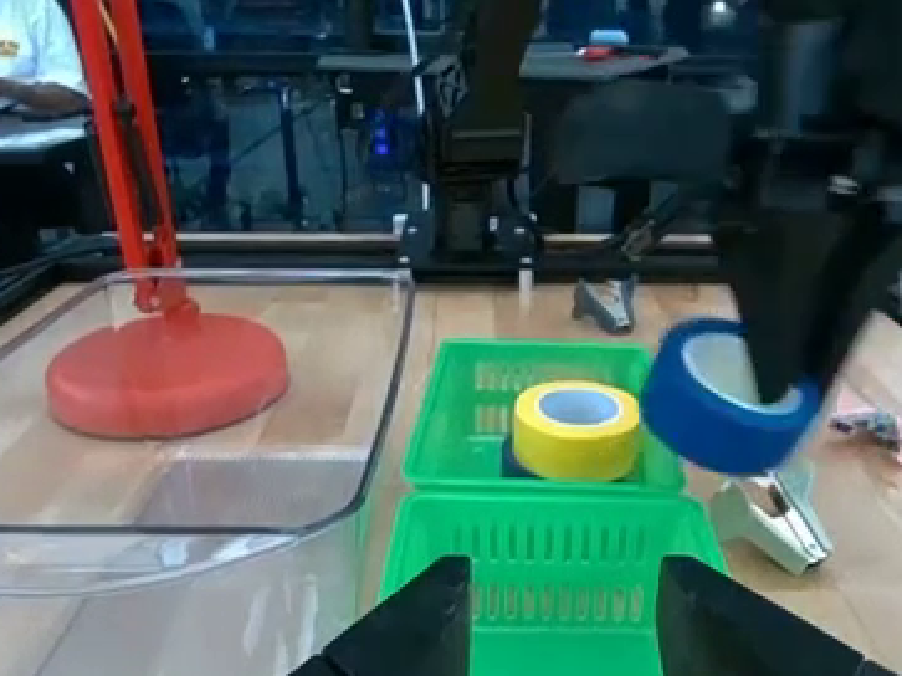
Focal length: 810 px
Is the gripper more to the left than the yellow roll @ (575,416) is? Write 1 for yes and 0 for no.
1
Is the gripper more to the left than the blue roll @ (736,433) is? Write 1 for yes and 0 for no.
1
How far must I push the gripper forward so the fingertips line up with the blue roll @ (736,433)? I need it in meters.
approx. 0.174 meters
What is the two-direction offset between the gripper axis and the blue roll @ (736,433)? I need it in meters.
right: 0.078 meters and down: 0.036 meters
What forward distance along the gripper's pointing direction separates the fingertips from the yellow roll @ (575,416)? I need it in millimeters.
approx. 274 millimeters
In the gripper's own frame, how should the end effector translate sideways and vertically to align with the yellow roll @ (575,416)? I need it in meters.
right: 0.031 meters and down: 0.061 meters
